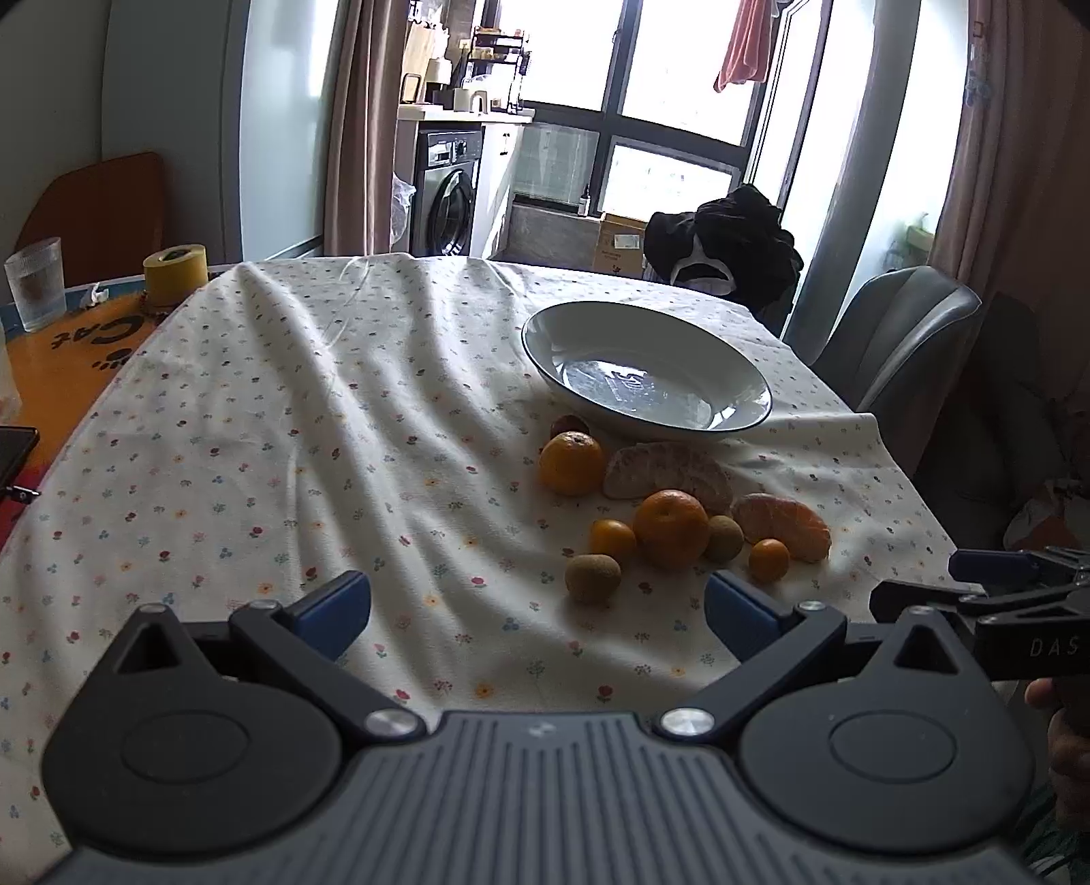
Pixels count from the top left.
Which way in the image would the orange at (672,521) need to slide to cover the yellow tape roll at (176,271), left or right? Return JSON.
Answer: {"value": "left"}
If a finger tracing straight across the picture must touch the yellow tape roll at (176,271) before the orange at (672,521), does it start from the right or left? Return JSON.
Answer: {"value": "left"}
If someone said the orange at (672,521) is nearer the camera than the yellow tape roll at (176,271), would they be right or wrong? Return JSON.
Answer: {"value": "right"}
